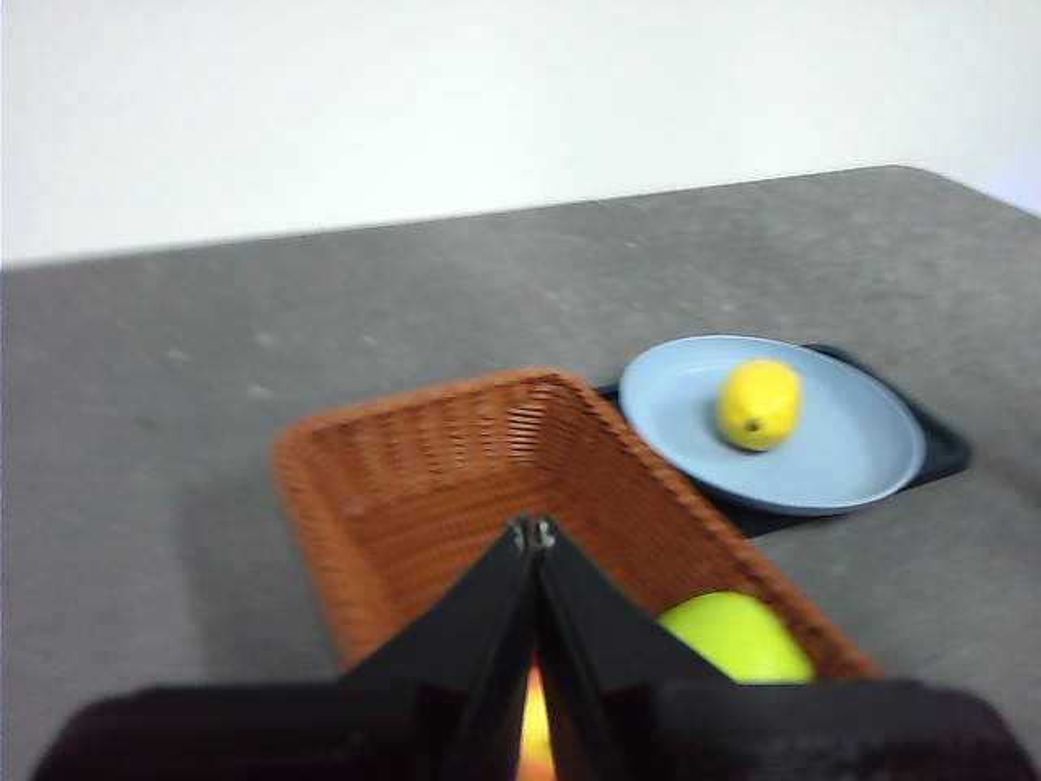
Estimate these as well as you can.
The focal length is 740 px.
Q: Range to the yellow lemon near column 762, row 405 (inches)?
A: Somewhere near 19.1 in.
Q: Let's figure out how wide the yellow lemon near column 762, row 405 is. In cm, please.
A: Around 5.4 cm across.
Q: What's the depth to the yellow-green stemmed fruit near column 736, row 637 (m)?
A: Roughly 0.301 m from the viewpoint.
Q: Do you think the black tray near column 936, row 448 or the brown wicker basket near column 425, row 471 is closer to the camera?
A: The brown wicker basket is closer.
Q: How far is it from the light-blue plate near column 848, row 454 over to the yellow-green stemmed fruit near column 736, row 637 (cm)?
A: Roughly 26.4 cm.
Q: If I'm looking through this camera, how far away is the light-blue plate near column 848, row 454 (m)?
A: The light-blue plate near column 848, row 454 sits about 0.518 m away.
